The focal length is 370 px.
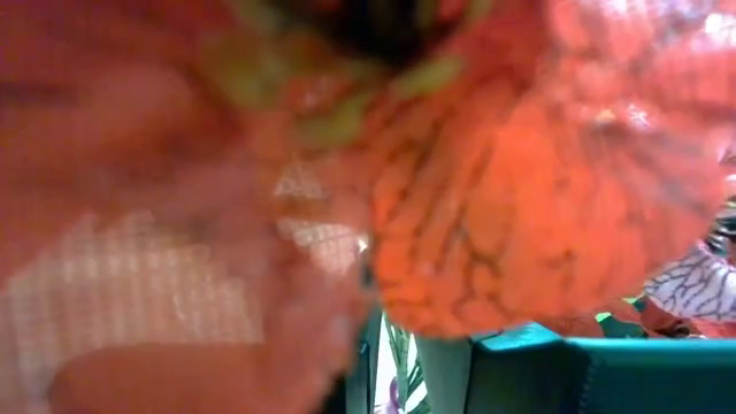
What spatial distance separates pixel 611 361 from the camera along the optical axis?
0.112 feet

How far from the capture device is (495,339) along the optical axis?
5.8 centimetres

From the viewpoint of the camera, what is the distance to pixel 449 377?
0.070 metres

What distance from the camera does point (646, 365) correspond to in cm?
3.4

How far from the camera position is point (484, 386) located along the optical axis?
0.180ft

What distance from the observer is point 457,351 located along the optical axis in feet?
0.216

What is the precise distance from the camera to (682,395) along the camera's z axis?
0.036 m
